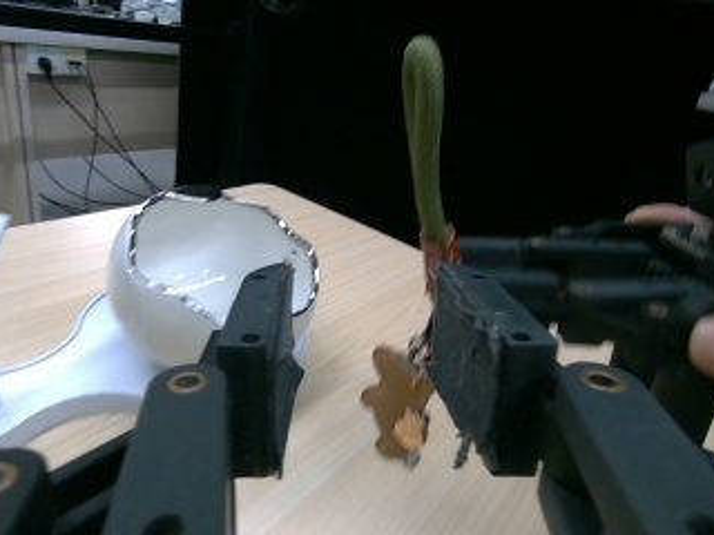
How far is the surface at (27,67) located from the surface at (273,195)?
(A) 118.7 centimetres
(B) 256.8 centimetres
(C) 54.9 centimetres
A
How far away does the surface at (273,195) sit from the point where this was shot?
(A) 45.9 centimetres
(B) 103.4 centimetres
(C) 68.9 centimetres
C
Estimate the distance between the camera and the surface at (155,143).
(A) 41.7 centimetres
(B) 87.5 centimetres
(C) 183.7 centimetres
C
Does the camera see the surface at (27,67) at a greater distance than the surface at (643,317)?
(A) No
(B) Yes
B
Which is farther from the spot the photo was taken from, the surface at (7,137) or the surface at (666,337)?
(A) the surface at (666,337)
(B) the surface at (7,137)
B
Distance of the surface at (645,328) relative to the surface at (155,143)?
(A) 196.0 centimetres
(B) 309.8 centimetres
A
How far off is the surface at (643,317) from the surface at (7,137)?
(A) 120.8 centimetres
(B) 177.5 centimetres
B
